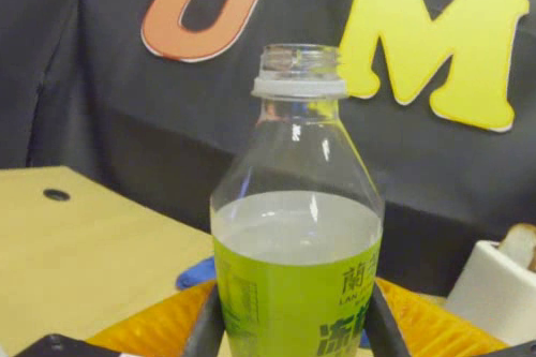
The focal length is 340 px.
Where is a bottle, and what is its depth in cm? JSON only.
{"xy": [297, 207], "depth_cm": 10.0}
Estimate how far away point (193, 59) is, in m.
0.704
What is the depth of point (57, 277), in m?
0.305
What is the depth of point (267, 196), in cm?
10.2
